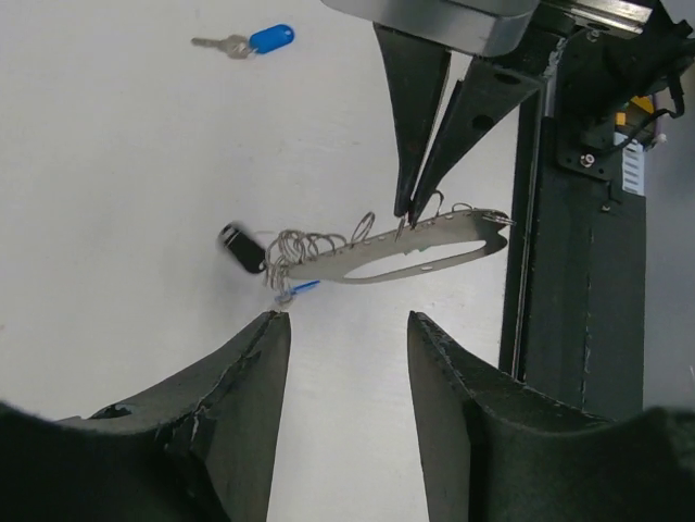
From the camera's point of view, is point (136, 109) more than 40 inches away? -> No
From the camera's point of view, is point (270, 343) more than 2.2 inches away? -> Yes
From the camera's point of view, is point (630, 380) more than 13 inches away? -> Yes
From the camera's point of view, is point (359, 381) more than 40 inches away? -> No
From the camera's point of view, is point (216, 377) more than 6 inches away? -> No
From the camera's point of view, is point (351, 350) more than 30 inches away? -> No
